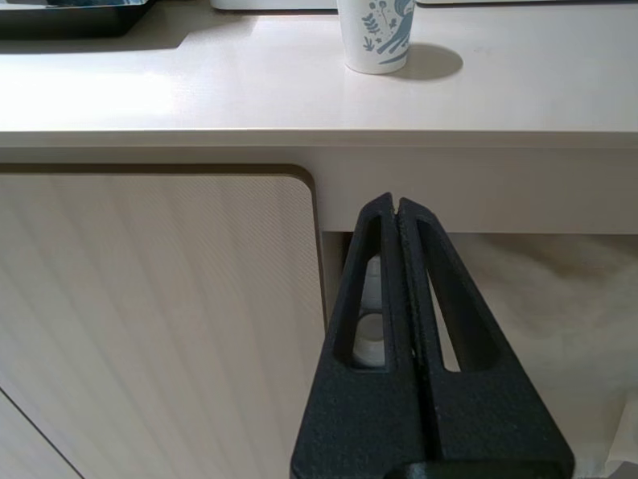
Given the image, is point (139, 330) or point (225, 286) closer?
point (225, 286)

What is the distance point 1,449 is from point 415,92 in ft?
2.58

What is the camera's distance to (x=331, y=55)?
18.32 inches

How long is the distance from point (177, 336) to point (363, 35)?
34.9cm

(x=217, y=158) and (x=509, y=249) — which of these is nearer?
(x=217, y=158)

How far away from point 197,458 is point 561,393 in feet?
1.71

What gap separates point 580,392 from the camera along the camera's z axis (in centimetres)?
71.2

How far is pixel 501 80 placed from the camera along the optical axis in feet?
1.36

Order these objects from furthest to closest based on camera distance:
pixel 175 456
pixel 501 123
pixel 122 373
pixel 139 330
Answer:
pixel 175 456, pixel 122 373, pixel 139 330, pixel 501 123

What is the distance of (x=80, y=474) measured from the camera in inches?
32.96

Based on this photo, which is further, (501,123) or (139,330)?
(139,330)

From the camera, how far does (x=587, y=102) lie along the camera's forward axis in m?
0.38

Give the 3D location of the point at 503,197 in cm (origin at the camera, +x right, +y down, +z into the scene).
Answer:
(14.5, -3.3, 40.5)

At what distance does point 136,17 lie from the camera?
0.54 meters

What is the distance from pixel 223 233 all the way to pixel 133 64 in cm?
17.5

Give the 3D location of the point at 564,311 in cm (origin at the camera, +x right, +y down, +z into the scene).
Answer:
(31.9, 9.3, 66.3)

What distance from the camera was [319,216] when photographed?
44.5 centimetres

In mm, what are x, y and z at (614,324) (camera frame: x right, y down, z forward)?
(380, 108, 652)

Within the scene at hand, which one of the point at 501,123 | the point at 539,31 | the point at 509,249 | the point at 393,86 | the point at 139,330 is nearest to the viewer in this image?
the point at 501,123

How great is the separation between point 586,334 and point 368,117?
470mm

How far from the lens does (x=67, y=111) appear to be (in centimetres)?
42.0

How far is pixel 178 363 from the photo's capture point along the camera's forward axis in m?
0.59

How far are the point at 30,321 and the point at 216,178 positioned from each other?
30.0 centimetres
